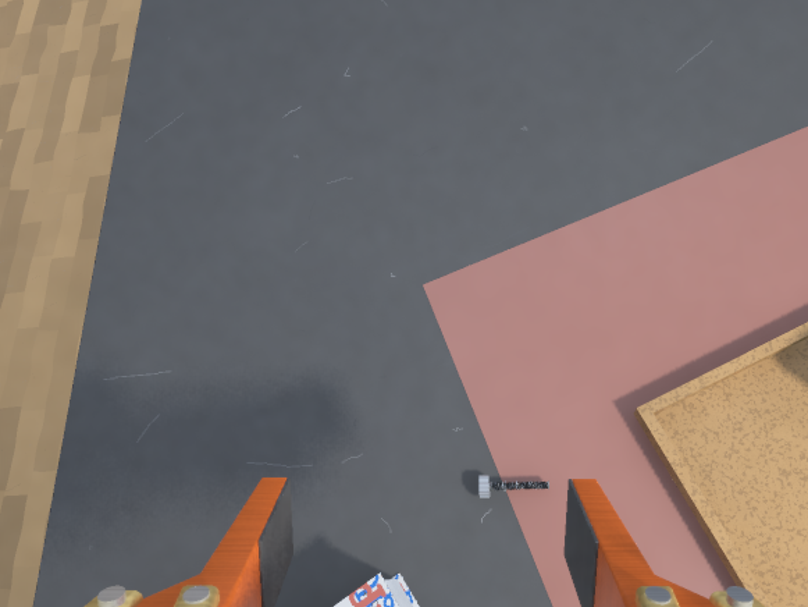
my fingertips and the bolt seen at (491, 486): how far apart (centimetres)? about 10.7 cm
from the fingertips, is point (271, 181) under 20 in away yes
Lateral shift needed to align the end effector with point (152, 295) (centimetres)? 14.5 cm to the left
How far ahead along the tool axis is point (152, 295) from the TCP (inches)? about 7.1 in
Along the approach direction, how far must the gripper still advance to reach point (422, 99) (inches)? about 8.8 in
